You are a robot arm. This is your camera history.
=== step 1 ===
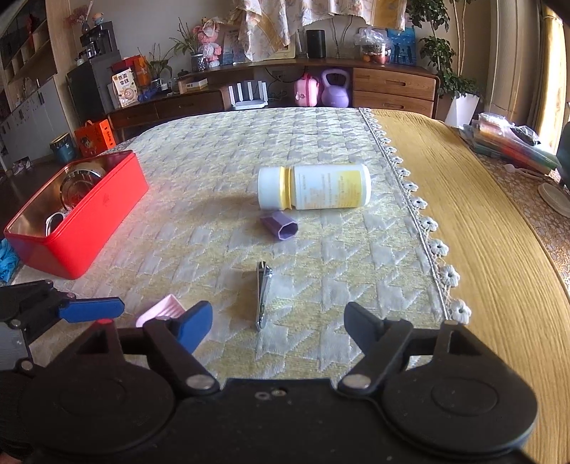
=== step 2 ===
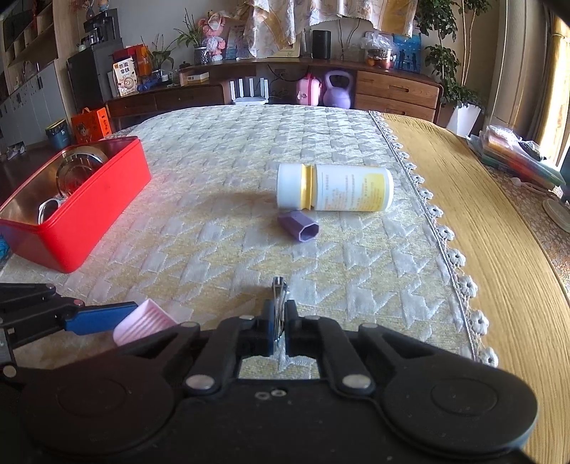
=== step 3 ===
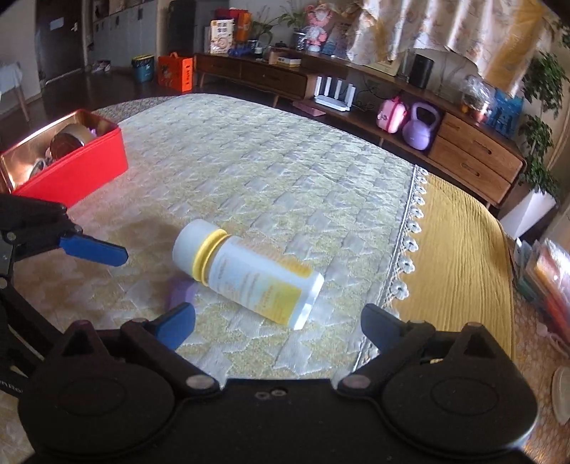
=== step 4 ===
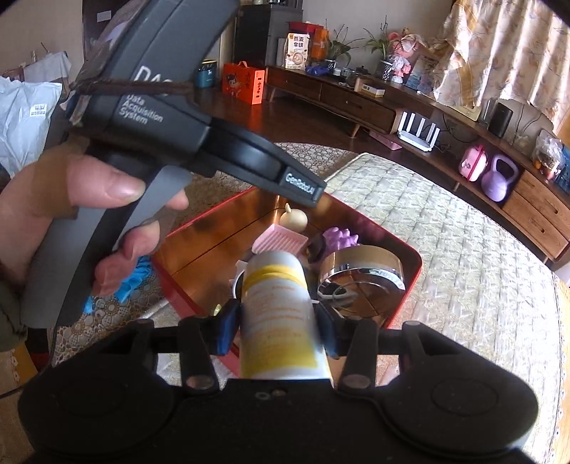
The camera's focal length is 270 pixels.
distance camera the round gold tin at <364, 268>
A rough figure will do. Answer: Roughly 190 mm.
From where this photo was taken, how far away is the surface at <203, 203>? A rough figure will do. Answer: 348 mm or so.
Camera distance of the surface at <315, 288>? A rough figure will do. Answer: 231 mm or so.
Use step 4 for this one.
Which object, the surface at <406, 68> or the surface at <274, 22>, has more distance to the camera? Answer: It would be the surface at <274, 22>.
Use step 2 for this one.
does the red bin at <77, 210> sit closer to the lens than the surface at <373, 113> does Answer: yes
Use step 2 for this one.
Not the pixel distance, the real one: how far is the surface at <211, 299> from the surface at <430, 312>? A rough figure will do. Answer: About 166 mm apart.
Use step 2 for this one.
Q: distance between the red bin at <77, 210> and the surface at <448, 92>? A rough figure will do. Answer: Looks like 1714 mm.
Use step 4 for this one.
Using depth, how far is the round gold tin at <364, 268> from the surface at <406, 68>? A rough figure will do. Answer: Looks like 1859 mm.
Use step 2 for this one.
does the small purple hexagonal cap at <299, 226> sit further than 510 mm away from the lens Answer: no
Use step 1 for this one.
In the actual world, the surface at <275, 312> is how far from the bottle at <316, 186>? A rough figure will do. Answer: Straight line: 121 mm.
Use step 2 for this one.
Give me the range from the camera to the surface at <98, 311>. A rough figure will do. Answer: Approximately 135 mm.
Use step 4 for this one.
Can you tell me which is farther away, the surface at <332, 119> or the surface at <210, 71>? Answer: The surface at <210, 71> is farther.
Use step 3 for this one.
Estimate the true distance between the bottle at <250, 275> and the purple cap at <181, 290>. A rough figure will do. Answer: Looks like 56 mm.
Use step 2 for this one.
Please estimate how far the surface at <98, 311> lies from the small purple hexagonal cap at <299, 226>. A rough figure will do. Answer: My estimate is 167 mm.
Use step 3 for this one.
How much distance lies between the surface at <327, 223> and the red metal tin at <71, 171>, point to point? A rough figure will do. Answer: They're about 302 mm apart.
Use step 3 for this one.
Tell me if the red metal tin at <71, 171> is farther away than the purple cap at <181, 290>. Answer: yes
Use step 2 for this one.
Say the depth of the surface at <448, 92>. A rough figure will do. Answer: About 1125 mm from the camera.
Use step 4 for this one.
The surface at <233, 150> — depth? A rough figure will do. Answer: Estimated at 101 mm.
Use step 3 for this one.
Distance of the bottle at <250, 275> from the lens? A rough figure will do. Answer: Close to 173 mm.
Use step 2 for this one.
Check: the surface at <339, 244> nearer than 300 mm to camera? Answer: yes
